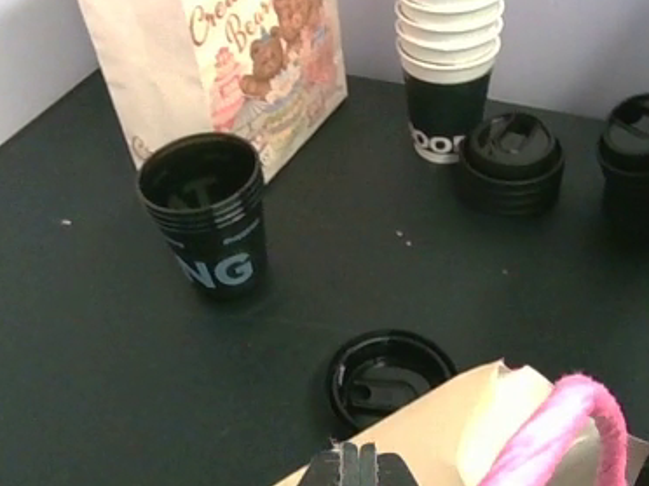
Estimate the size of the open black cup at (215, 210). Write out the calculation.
Actual size ≈ 13.0 cm
Opposite edges: (179, 137), (256, 290)
Apparent size = √((256 − 179)² + (290 − 137)²) = 171 px
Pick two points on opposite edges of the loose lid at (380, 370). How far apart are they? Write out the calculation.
Actual size ≈ 7.9 cm
Opposite edges: (331, 400), (430, 341)
Apparent size = √((430 − 331)² + (400 − 341)²) = 115 px
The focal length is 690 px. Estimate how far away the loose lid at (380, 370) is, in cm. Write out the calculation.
Depth = focal length × actual size ÷ apparent size = 690 × 7.9 ÷ 115 = 47.4 cm
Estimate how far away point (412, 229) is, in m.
0.584
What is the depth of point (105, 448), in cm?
45.7
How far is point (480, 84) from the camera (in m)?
0.588
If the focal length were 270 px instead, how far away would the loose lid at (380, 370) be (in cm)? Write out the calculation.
Depth = focal length × actual size ÷ apparent size = 270 × 7.9 ÷ 115 = 18.5 cm
